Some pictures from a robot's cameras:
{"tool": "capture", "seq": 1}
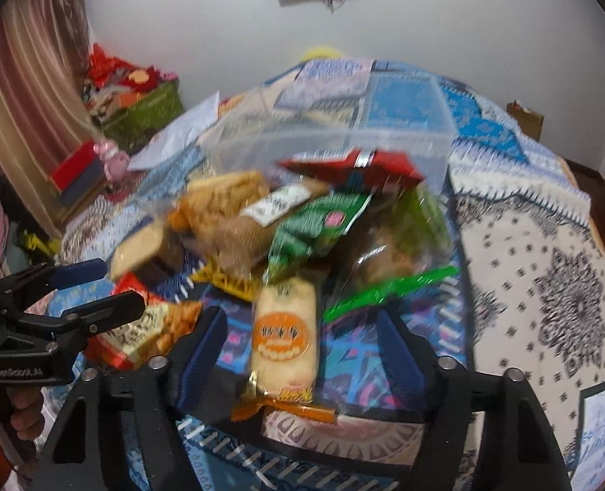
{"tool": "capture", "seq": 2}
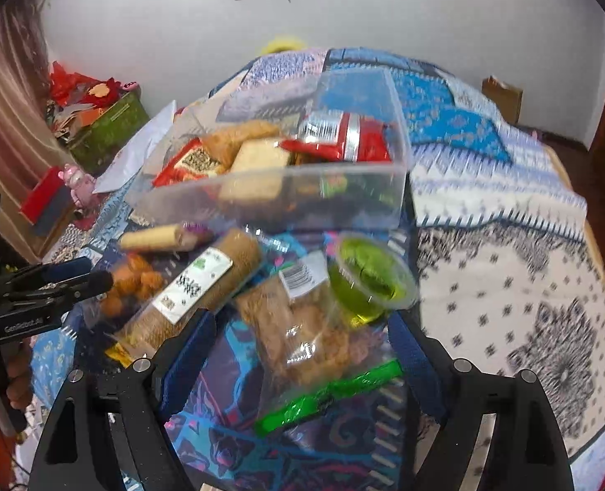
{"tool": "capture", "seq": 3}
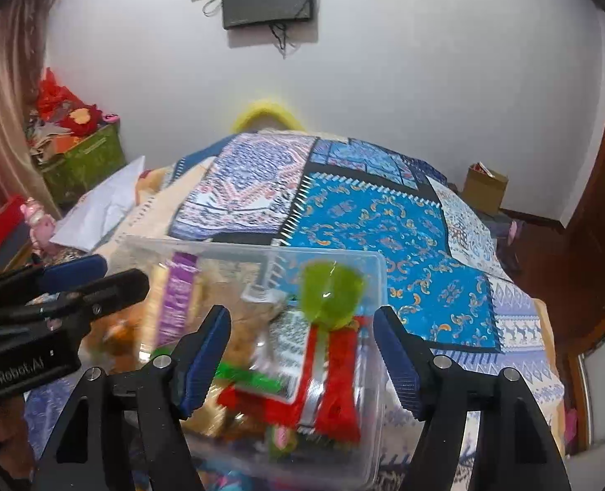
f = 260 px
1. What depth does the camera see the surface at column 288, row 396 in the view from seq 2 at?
10.6 cm
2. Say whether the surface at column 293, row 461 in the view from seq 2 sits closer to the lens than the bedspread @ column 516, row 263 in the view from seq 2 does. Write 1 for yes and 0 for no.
1
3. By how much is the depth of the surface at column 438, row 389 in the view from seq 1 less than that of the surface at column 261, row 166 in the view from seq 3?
33.6 cm
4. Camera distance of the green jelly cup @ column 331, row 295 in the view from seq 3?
17.7 cm
